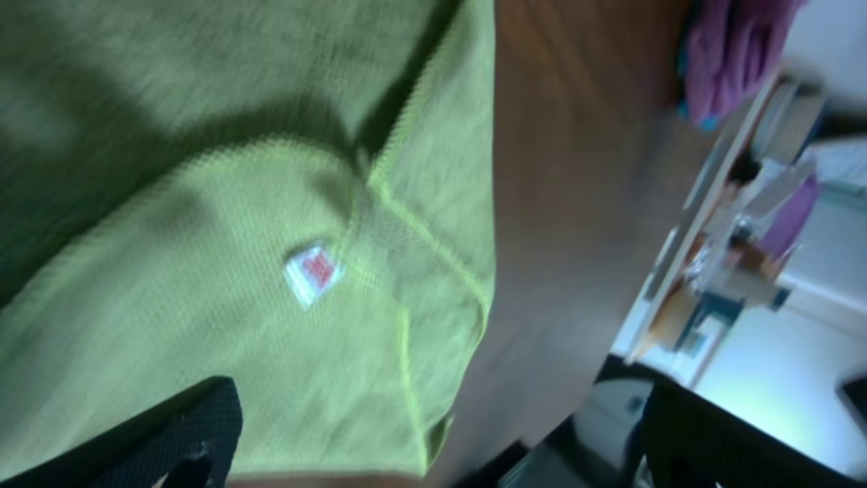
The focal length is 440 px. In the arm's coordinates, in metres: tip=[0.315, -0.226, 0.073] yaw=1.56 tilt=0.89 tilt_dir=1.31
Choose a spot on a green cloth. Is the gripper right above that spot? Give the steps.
Green cloth: at (157, 309)
Spot straight below the gripper: (244, 256)
Error right in the picture ≈ -0.026 m
Error up in the picture ≈ -0.006 m
Picture right, in the arm's axes = (cos(yaw), sin(yaw)) = (cos(1.56), sin(1.56)) = (0.011, 1.000)
Picture up, in the arm's axes = (-sin(yaw), cos(yaw)) = (-1.000, 0.011)
Move = error right × picture right + error up × picture up = -0.026 × (0.011, 1.000) + (-0.006) × (-1.000, 0.011) = (0.006, -0.026) m
Target = tip + move = (0.315, -0.226) + (0.006, -0.026) = (0.321, -0.252) m
Length of the move = √(0.006² + (-0.026)²) = 0.027 m
Lined up (within 0.02 m)? 0.027 ≥ 0.02, so no
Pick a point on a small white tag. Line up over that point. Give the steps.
Small white tag: at (312, 271)
Spot straight below the gripper: (244, 256)
Error right in the picture ≈ 0.020 m
Error up in the picture ≈ -0.019 m
Picture right, in the arm's axes = (cos(yaw), sin(yaw)) = (cos(1.56), sin(1.56)) = (0.011, 1.000)
Picture up, in the arm's axes = (-sin(yaw), cos(yaw)) = (-1.000, 0.011)
Move = error right × picture right + error up × picture up = 0.020 × (0.011, 1.000) + (-0.019) × (-1.000, 0.011) = (0.019, 0.020) m
Target = tip + move = (0.315, -0.226) + (0.019, 0.020) = (0.334, -0.206) m
Length of the move = √(0.019² + 0.020²) = 0.028 m
Lined up to begin with (within 0.02 m)? 0.028 ≥ 0.02, so no
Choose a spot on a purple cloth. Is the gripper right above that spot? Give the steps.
Purple cloth: at (738, 31)
Spot straight below the gripper: (244, 256)
Error right in the picture ≈ 0.430 m
Error up in the picture ≈ 0.008 m
Picture right, in the arm's axes = (cos(yaw), sin(yaw)) = (cos(1.56), sin(1.56)) = (0.011, 1.000)
Picture up, in the arm's axes = (-sin(yaw), cos(yaw)) = (-1.000, 0.011)
Move = error right × picture right + error up × picture up = 0.430 × (0.011, 1.000) + 0.008 × (-1.000, 0.011) = (-0.003, 0.430) m
Target = tip + move = (0.315, -0.226) + (-0.003, 0.430) = (0.312, 0.204) m
Length of the move = √((-0.003)² + 0.430²) = 0.430 m
Lined up (within 0.02 m)? 0.430 ≥ 0.02, so no
